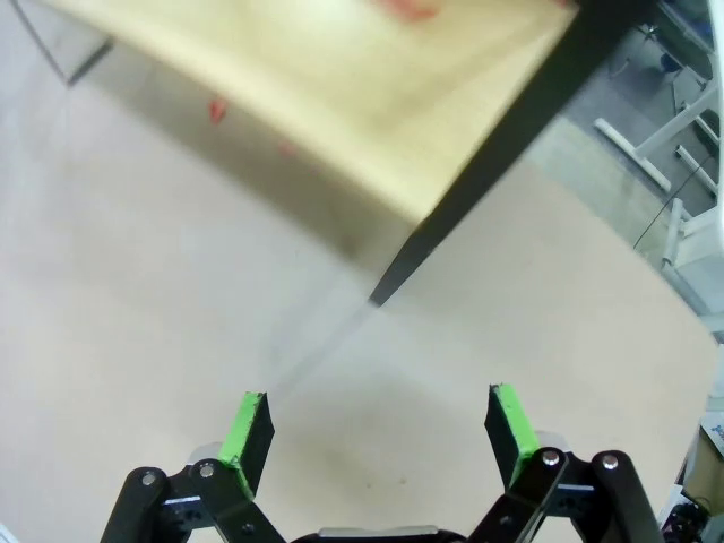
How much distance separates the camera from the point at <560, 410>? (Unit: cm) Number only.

31.5

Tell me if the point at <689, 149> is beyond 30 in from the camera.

Yep

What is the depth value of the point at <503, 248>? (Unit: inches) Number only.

13.4

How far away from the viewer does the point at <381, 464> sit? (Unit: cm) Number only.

29.0

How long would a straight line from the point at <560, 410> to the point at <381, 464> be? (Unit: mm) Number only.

162

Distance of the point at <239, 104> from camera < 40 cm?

Yep

